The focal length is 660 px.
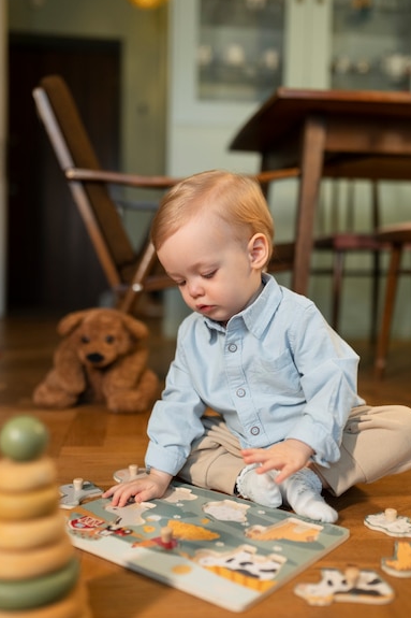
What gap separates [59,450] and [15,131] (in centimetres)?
469

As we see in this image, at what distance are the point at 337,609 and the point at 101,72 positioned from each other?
17.9 ft

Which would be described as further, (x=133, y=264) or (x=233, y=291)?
(x=133, y=264)

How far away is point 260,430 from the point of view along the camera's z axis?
105 centimetres

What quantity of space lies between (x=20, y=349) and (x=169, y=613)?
2290 millimetres

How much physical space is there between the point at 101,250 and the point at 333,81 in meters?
2.08

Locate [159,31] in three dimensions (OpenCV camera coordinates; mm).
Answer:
(-368, -2211, 5309)

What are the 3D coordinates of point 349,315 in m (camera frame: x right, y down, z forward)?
(0.76, 0.03, 3.51)

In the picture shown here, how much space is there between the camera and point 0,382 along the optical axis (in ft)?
6.89

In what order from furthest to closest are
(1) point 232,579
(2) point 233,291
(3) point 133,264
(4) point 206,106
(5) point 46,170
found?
(5) point 46,170 → (4) point 206,106 → (3) point 133,264 → (2) point 233,291 → (1) point 232,579

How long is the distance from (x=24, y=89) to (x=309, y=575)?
5404 millimetres

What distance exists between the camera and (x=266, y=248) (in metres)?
1.03

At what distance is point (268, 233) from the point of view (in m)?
1.05

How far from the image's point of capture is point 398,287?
137 inches

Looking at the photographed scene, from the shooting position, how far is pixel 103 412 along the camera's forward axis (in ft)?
5.70

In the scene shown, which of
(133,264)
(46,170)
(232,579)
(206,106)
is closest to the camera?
(232,579)

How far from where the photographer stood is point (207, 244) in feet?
3.16

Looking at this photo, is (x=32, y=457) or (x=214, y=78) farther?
(x=214, y=78)

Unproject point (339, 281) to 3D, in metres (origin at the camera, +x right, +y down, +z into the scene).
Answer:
(0.58, -0.12, 2.88)

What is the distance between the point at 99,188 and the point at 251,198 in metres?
1.15

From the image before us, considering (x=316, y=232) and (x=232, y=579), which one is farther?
(x=316, y=232)

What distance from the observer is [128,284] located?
1.96m

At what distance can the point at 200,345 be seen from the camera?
3.60ft
